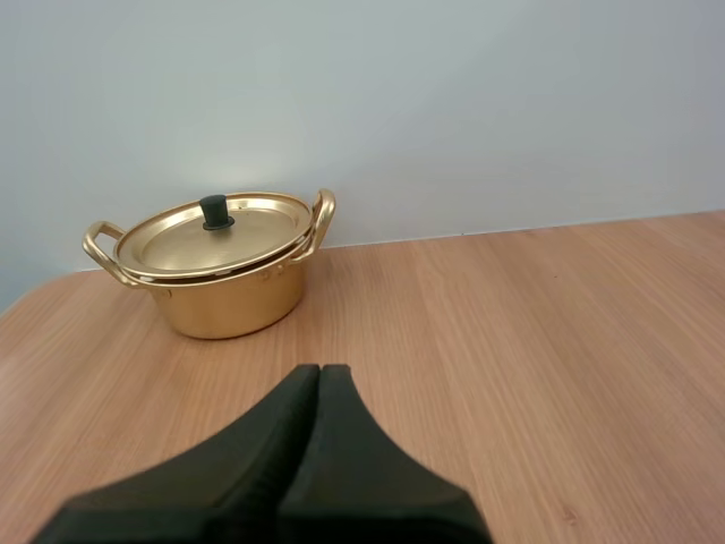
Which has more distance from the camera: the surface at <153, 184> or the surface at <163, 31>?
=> The more distant is the surface at <153, 184>.
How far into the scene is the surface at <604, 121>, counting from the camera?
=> 44.7 centimetres or so.
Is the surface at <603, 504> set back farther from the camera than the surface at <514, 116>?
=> no
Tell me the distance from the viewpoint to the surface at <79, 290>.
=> Around 47.4 centimetres.
